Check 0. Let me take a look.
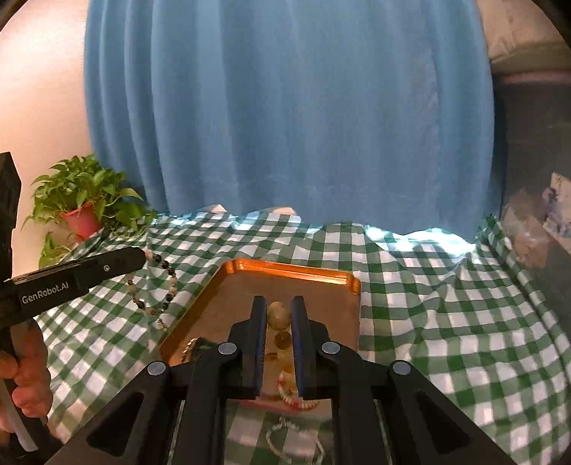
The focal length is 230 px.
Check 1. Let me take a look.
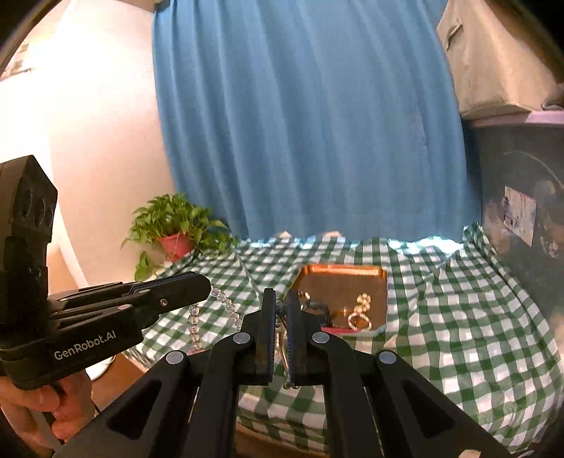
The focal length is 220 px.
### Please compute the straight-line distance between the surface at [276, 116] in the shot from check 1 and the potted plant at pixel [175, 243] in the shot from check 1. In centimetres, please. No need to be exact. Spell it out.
Sixty-two centimetres

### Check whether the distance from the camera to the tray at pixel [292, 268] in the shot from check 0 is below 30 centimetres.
No

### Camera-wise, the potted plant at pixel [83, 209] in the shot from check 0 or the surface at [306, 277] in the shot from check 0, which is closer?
The surface at [306, 277] in the shot from check 0

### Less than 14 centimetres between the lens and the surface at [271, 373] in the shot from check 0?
No

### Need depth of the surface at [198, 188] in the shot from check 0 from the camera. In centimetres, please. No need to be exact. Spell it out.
Sixty-five centimetres

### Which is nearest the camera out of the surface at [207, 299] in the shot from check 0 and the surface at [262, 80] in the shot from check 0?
The surface at [207, 299] in the shot from check 0

